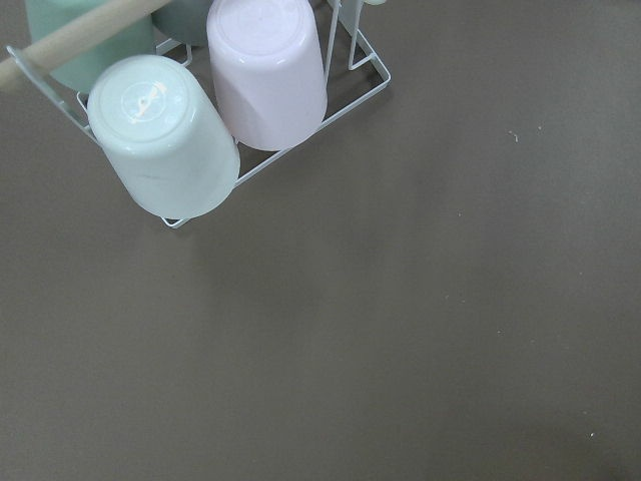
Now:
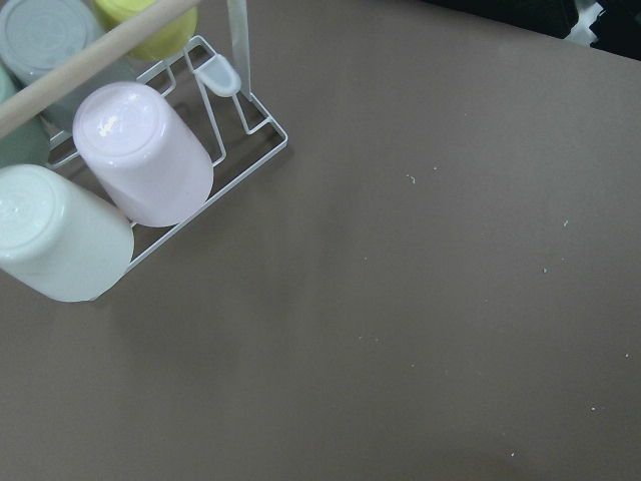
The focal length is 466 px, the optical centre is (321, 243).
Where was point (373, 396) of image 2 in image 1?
[454, 358]
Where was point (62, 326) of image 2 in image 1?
[143, 250]
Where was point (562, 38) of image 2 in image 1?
out of view
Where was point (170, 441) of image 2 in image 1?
[244, 381]
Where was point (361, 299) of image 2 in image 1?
[450, 257]
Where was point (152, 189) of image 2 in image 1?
[279, 102]
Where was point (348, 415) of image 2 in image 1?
[426, 375]
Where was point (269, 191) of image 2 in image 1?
[365, 134]
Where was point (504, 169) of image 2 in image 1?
[612, 137]
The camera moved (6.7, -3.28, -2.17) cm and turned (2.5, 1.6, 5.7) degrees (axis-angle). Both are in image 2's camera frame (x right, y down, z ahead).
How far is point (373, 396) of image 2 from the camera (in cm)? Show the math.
In image 1: (454, 358)
Lens distortion: small
Without the rotation = (454, 358) rotated by (-2.5, -1.6, -5.7) degrees = (453, 366)
Parallax in x = 453 - 373 = 80 px
Pixels from centre = 453 - 321 = 132 px
Depth = (focal length × move right - pixels from centre × move ahead) / parallax = (466 × 6.7 - 132 × (-2.17)) / 80 = (3122.2 - (-286.44)) / 80 = 3408.64 / 80 = 42.6 cm
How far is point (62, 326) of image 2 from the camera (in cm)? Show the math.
In image 1: (143, 250)
Lens distortion: small
Without the rotation = (143, 250) rotated by (-2.5, -1.6, -5.7) degrees = (130, 289)
Parallax in x = 130 - 62 = 68 px
Pixels from centre = 130 - 321 = -191 px
Depth = (focal length × move right - pixels from centre × move ahead) / parallax = (466 × 6.7 - (-191) × (-2.17)) / 68 = (3122.2 - 414.47) / 68 = 2707.73 / 68 = 39.8 cm
